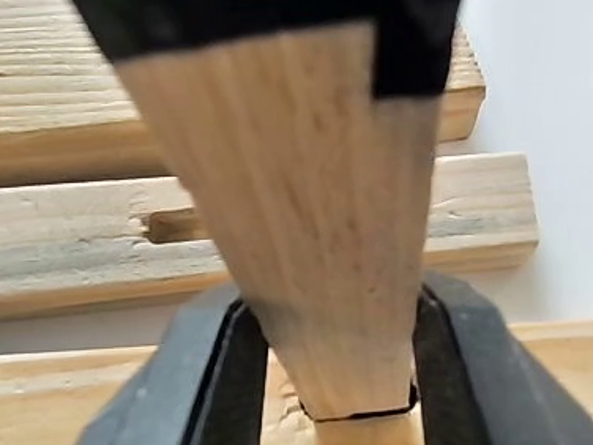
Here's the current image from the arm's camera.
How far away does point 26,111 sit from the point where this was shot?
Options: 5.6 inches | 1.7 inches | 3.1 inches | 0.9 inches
5.6 inches
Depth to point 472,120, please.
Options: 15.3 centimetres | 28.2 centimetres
15.3 centimetres
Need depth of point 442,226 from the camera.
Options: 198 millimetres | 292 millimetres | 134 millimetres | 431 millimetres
134 millimetres
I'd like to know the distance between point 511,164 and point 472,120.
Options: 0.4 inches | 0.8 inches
0.8 inches
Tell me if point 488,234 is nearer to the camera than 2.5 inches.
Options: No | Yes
No
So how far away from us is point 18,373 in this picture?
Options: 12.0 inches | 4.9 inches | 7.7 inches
4.9 inches
